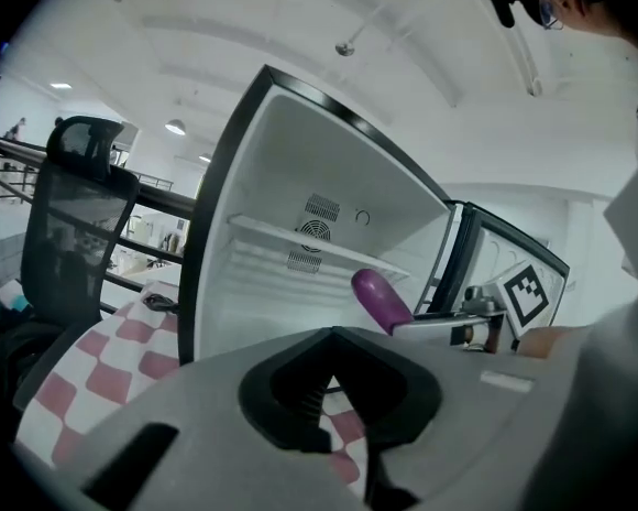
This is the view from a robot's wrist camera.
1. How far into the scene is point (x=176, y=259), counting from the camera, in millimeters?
Approximately 565 millimeters.
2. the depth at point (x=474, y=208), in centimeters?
Approximately 24.8 centimeters.
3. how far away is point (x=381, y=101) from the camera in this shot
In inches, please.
Approximately 87.7 inches.
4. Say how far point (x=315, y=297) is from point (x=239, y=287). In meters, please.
Approximately 0.207 meters.
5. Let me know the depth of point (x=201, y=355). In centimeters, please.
Approximately 18.9 centimeters.
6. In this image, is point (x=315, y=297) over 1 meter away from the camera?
No.
